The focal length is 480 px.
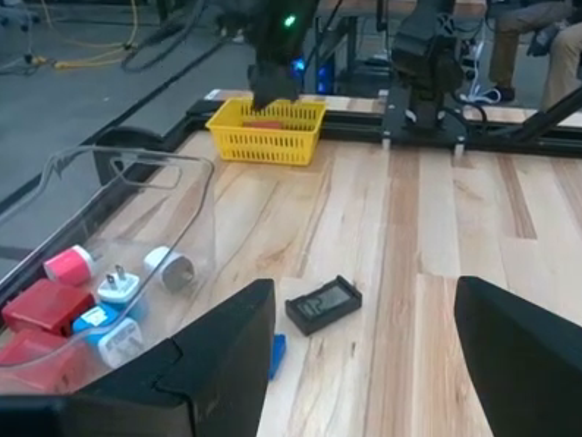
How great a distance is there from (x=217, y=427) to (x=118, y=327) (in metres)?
0.342

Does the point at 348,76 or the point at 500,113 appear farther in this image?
the point at 348,76

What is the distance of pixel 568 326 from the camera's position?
0.248 ft

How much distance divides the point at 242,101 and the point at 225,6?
0.852 ft

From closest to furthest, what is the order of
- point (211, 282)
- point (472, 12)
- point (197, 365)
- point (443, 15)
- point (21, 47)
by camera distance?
point (197, 365), point (211, 282), point (443, 15), point (472, 12), point (21, 47)

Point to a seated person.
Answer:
(560, 13)

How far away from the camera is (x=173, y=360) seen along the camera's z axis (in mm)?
68

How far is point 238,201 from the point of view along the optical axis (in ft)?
1.966

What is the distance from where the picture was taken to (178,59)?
409.2 centimetres

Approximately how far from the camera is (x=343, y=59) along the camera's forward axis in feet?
9.886

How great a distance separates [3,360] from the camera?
36.9 cm

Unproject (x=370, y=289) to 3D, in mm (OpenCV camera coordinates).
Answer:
(77, 69, 456)

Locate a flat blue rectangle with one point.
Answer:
(277, 355)

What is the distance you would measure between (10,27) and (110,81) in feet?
6.691

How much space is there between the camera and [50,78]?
385.9 cm

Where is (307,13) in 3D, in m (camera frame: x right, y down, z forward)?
(0.018, -0.219, 0.505)

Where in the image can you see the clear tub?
(137, 211)

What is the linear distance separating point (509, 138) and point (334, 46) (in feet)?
6.812

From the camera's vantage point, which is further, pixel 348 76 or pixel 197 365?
pixel 348 76

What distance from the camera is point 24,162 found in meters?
2.691
